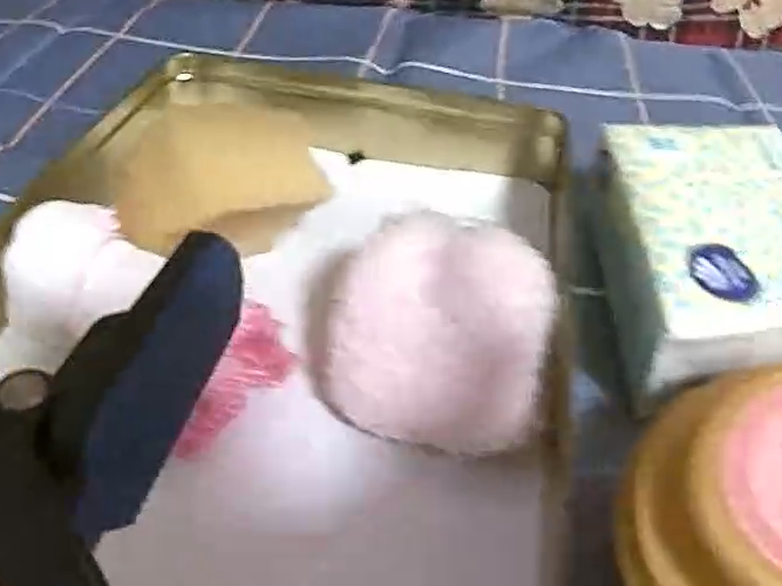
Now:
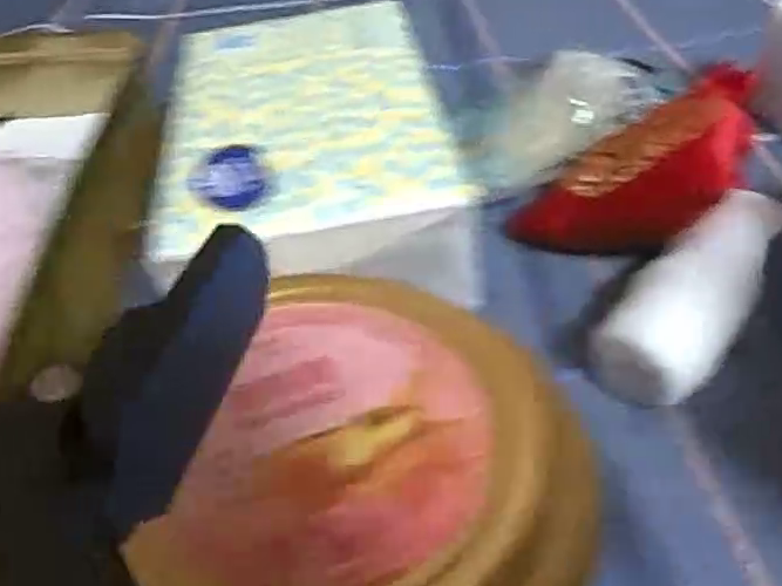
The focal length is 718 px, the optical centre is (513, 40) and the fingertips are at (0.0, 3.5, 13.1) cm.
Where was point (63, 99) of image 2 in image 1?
[420, 148]
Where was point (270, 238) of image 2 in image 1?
[769, 328]
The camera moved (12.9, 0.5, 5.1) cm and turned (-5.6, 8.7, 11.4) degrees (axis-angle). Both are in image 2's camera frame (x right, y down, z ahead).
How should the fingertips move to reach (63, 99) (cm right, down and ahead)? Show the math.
In image 1: (420, 148)
Lens distortion: too large to triangulate
Depth by eye ≈ 28.2 cm
Right of the camera ≈ -20.6 cm
Down from the camera ≈ 2.7 cm
Offset = (right, down, depth) - fingertips = (-20.6, 2.7, 28.2) - (0.0, 3.5, 13.1) = (-20.6, -0.8, 15.1) cm
Between the fingers? no
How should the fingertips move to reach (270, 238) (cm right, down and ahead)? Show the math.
In image 1: (769, 328)
Lens distortion: too large to triangulate
Depth by eye ≈ 17.8 cm
Right of the camera ≈ -6.5 cm
Down from the camera ≈ 5.3 cm
Offset = (right, down, depth) - fingertips = (-6.5, 5.3, 17.8) - (0.0, 3.5, 13.1) = (-6.5, 1.8, 4.7) cm
Between the fingers? no
